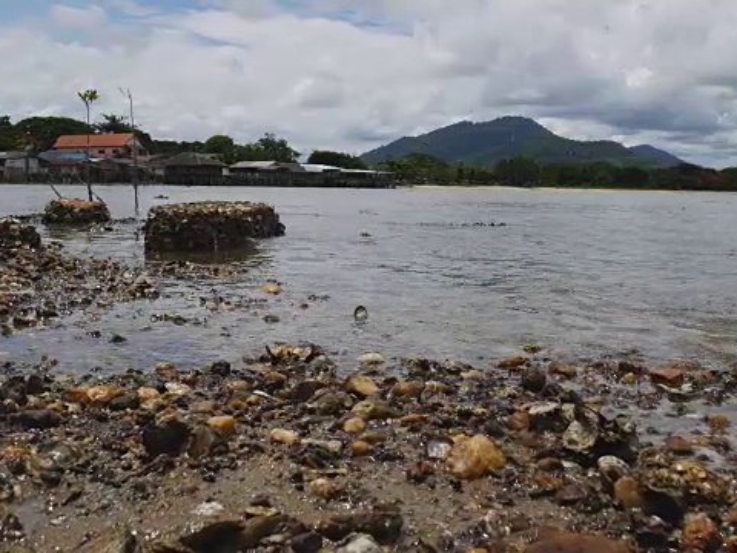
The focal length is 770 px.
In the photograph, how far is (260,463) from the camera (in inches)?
266

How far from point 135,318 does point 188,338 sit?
2012 millimetres

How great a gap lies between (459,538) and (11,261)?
743 inches

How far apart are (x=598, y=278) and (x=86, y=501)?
1996 cm

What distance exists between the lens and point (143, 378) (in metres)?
9.68

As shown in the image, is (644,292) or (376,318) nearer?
(376,318)

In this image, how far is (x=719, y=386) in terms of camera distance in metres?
10.0

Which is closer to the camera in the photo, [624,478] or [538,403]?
[624,478]

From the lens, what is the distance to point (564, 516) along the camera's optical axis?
19.0 feet

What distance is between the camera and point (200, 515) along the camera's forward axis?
5.72m

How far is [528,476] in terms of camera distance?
6480mm

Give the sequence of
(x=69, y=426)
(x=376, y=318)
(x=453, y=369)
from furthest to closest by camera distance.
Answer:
(x=376, y=318), (x=453, y=369), (x=69, y=426)

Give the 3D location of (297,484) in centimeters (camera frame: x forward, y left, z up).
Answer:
(629, 58, -169)

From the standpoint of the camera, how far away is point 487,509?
590 centimetres

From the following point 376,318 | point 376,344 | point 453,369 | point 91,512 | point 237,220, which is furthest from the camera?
point 237,220

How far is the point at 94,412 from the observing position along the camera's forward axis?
26.5 ft

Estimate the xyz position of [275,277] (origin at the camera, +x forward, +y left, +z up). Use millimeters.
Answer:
(21940, 2611, -22)

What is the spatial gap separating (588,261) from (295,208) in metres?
49.3

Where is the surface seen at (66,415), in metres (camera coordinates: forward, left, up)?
(7.94, 3.04, -1.40)

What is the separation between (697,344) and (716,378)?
3.21 metres

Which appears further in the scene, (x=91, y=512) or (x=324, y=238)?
(x=324, y=238)

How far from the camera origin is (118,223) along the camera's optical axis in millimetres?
45111

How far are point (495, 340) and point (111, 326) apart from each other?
21.5 ft
